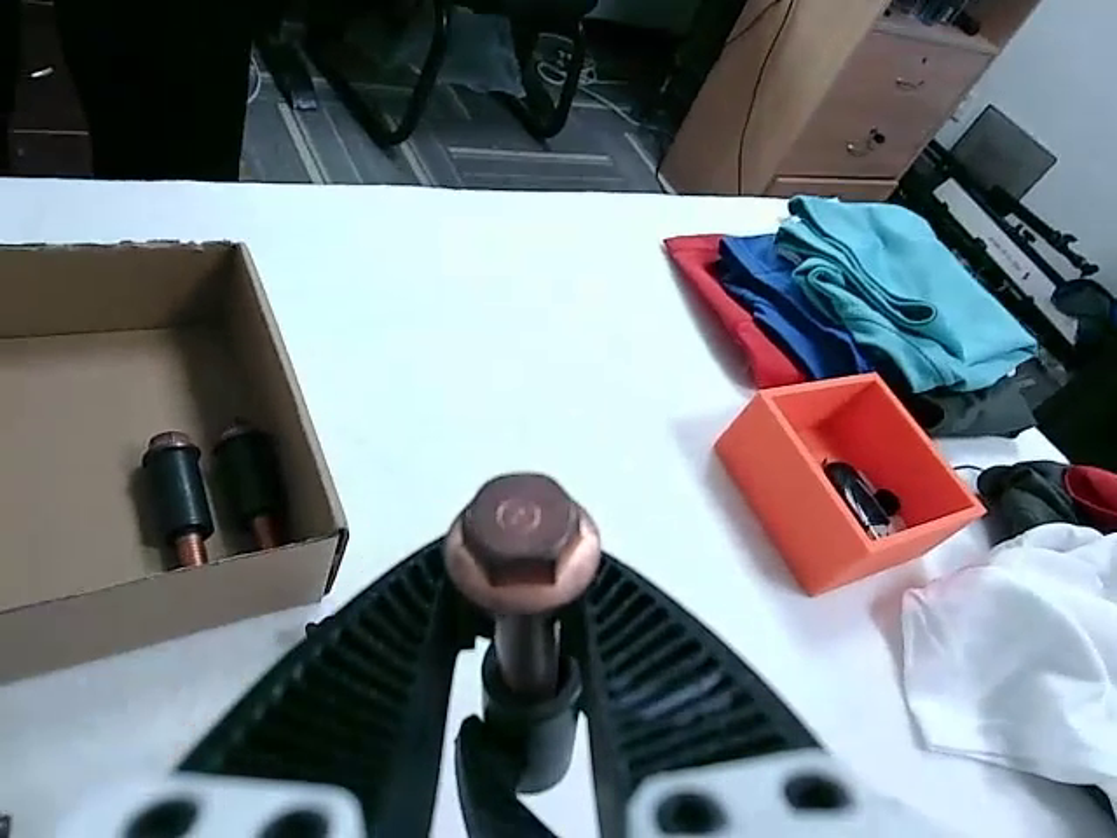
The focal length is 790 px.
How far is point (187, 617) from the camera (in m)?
0.27
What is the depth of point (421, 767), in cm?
8.9
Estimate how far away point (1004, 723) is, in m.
0.39
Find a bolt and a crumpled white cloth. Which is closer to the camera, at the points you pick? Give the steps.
Bolt: at (520, 529), depth ≈ 10.9 cm
Crumpled white cloth: at (1013, 648), depth ≈ 40.0 cm
Depths: 10.9 < 40.0
Closer: bolt
